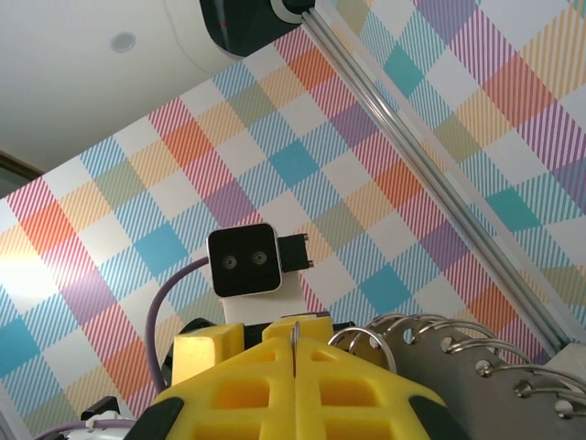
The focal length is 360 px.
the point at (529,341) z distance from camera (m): 0.79
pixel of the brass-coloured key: not in the image
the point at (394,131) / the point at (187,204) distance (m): 0.50
